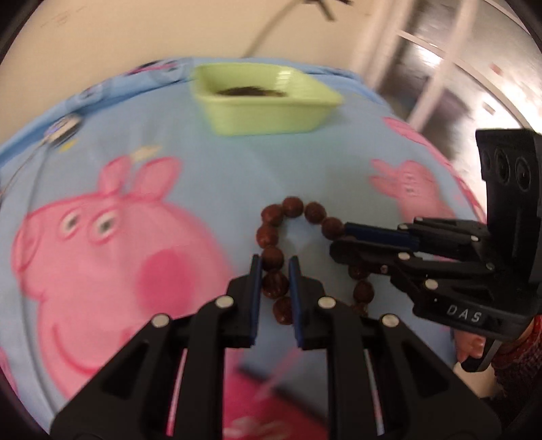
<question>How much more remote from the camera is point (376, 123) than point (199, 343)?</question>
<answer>Depth difference is 287 mm.</answer>
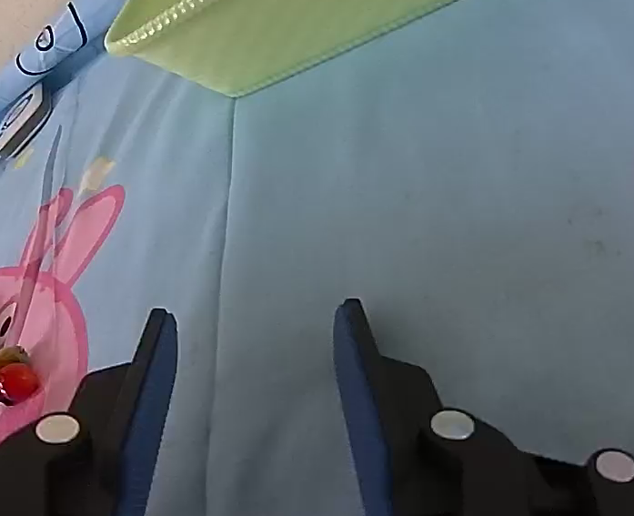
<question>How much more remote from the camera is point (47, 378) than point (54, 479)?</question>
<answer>Depth difference is 126 mm.</answer>
